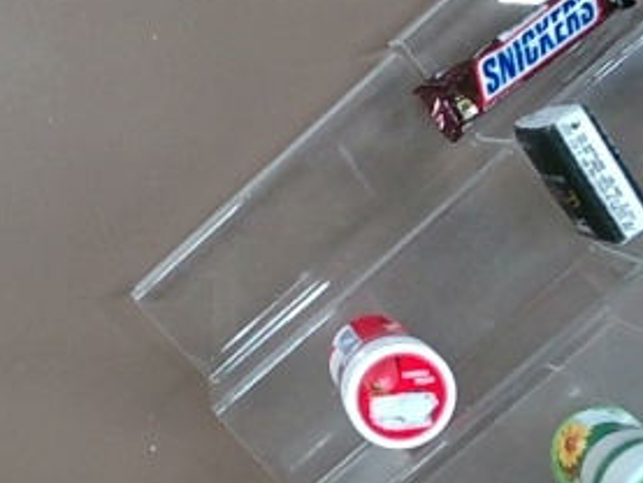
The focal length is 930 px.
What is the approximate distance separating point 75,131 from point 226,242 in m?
0.119

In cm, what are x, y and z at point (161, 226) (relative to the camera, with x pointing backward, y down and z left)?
(-58.7, -1.0, 10.3)

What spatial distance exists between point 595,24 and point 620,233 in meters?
0.139

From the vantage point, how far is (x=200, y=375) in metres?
0.600

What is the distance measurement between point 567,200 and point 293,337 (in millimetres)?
198

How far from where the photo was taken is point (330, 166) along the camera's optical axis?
59.0 centimetres

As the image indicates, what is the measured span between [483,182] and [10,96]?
30.4cm

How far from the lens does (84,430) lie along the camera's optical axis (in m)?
0.596

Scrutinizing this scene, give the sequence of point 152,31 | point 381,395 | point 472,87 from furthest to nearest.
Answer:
point 152,31 → point 472,87 → point 381,395

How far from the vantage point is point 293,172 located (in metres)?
0.588

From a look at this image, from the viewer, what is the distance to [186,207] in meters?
0.587

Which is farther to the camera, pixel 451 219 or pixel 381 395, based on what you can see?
pixel 451 219

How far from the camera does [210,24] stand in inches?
22.67

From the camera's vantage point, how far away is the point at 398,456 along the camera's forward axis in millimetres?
541

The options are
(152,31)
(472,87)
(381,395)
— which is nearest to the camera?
(381,395)

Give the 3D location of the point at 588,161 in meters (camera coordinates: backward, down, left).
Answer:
(-0.440, -0.036, -0.122)

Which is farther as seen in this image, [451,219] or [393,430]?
[451,219]

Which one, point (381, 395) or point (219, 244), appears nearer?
point (381, 395)

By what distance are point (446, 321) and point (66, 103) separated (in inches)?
11.08

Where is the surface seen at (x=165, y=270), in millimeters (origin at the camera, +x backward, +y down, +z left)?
(-585, 19, 100)

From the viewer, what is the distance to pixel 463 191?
1.952ft

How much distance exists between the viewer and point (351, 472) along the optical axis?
0.559 metres

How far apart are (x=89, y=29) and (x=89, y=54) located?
16 mm
